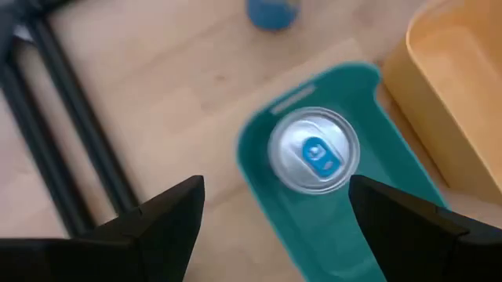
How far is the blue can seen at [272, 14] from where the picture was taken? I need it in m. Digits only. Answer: 0.265
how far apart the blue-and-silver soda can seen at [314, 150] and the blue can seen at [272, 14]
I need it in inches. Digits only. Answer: 7.1
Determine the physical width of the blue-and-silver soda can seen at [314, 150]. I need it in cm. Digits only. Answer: 5.5
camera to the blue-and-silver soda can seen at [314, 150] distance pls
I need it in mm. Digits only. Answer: 150
